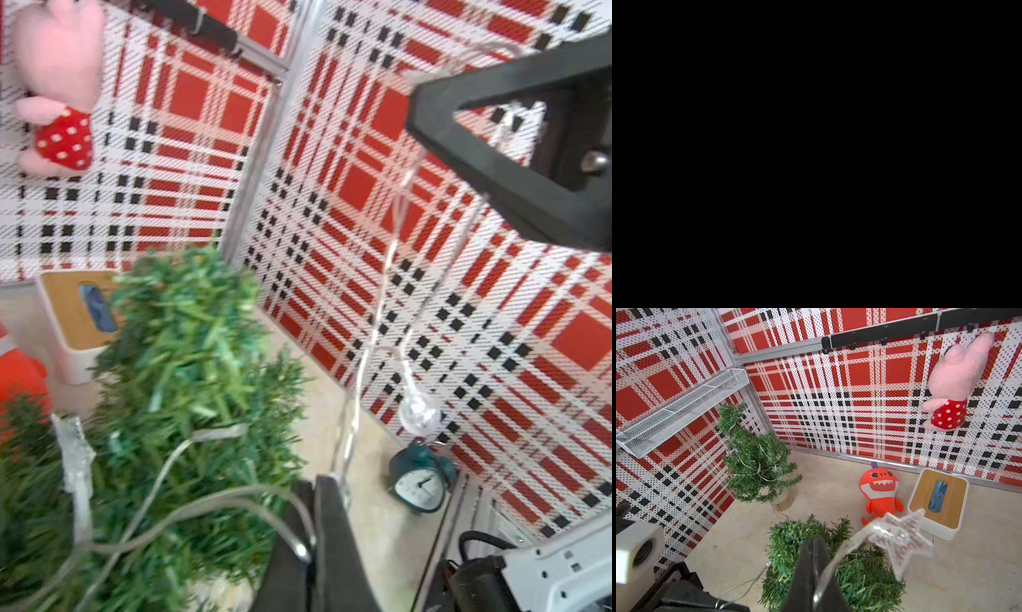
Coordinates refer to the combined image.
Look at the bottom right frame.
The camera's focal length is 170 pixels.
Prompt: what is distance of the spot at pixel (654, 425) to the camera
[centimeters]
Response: approx. 48.7 centimeters

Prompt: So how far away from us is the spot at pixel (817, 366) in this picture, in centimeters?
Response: approx. 60.7 centimeters

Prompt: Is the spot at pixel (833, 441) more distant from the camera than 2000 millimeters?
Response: no

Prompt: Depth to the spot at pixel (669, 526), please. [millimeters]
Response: approx. 615 millimeters

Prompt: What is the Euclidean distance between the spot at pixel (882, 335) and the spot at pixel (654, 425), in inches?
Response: approx. 26.9 inches

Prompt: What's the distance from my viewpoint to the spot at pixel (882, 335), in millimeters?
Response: approx. 432 millimeters

